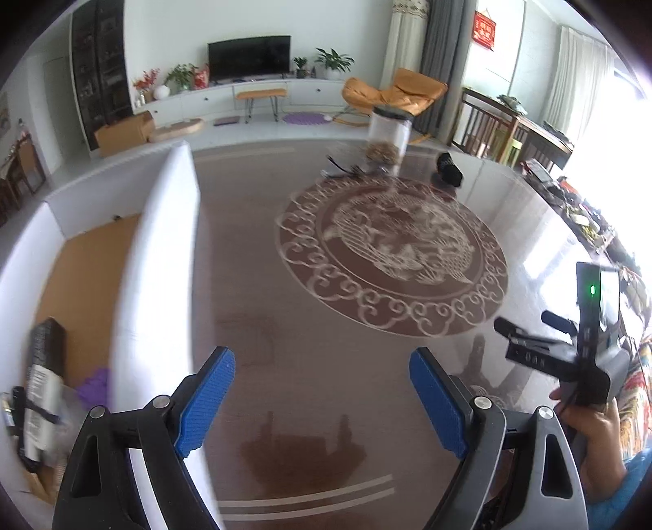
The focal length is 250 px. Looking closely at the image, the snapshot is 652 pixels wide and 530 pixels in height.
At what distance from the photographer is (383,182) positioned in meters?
0.45

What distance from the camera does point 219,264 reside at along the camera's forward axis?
0.30m

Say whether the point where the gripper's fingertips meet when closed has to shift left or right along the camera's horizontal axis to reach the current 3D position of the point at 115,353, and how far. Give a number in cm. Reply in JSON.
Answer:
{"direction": "left", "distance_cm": 11.9}

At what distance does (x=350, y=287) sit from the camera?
0.29 metres

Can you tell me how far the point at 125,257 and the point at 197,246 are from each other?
115 millimetres

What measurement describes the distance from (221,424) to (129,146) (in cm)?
286.0

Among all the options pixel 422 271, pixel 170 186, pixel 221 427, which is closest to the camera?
pixel 221 427

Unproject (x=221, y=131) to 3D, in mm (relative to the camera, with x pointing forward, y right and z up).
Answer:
(1904, -909, 1404)

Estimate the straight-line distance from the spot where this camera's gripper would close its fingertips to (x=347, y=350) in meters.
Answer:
0.12

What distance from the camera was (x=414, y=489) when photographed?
15.4cm

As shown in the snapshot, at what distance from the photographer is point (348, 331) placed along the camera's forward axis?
0.26 metres

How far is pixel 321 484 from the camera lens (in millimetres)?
161

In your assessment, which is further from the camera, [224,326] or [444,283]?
[444,283]

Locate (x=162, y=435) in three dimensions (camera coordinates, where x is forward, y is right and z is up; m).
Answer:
(0.053, -0.046, -0.044)

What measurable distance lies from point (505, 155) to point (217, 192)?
8.257 feet

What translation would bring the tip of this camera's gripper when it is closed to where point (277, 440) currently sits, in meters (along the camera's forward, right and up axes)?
(0.053, -0.036, -0.101)

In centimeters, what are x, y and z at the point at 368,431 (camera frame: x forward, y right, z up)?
(19.2, 4.4, -13.1)

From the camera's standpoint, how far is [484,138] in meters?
1.79

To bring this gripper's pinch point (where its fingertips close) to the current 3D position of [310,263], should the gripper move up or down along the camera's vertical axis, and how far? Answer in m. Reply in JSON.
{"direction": "up", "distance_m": 0.059}

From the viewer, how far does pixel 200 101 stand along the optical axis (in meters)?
1.93

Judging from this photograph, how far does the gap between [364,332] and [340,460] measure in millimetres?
130

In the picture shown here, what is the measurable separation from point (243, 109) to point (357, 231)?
2676mm

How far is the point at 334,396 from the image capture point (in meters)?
0.21

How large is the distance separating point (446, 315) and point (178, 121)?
3.02 m

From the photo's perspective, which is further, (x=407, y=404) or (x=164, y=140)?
(x=164, y=140)

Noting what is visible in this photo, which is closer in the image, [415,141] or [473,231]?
[473,231]

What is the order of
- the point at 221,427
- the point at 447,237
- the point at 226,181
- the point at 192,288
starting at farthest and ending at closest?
1. the point at 226,181
2. the point at 447,237
3. the point at 192,288
4. the point at 221,427
